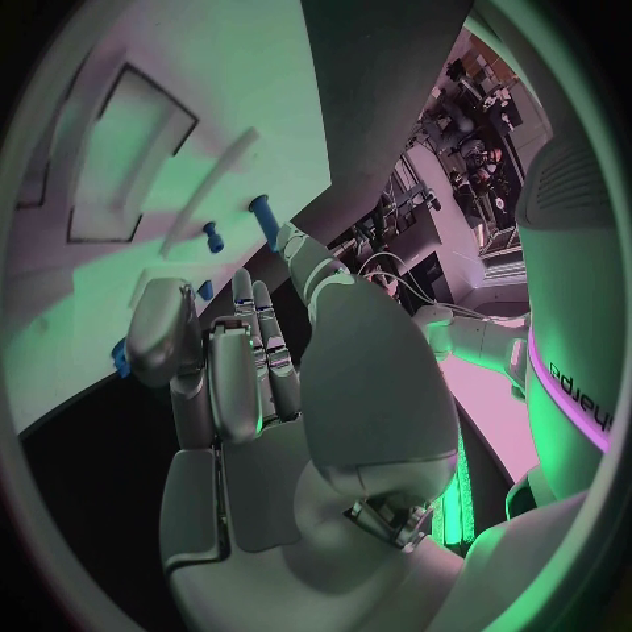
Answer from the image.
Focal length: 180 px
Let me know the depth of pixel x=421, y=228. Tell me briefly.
The camera is 1.224 m from pixel x=421, y=228.
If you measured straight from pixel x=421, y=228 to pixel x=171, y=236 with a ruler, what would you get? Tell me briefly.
About 1.603 m, straight-line.
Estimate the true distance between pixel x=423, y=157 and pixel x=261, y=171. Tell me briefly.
I'd say 3.333 m.
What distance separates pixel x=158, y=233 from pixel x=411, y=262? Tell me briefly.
Around 1.590 m.
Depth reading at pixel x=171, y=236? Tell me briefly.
Around 0.110 m.
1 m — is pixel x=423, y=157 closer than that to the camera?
no
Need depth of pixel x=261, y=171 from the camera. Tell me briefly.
0.127 m from the camera.
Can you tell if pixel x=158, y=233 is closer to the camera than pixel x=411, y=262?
yes
